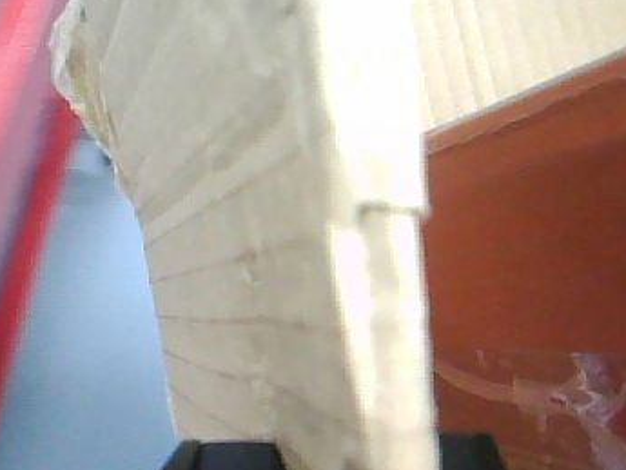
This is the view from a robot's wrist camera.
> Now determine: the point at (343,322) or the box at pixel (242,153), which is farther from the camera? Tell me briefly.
The box at pixel (242,153), it's more distant.
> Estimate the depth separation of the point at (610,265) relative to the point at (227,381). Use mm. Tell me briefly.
Roughly 22 millimeters.
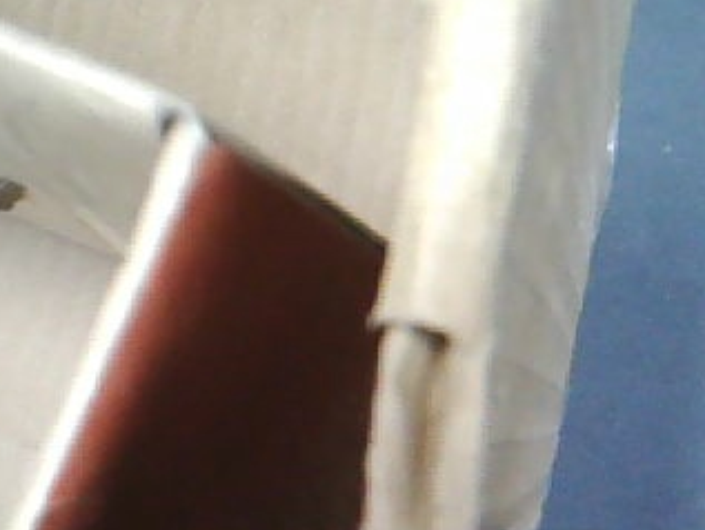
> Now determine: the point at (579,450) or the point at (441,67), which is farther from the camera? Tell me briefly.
The point at (579,450), it's more distant.
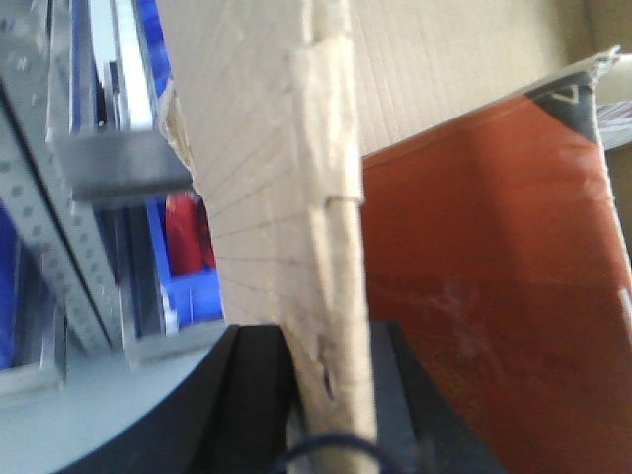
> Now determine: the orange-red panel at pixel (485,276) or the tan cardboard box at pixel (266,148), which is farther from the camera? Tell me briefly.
The orange-red panel, it's more distant.
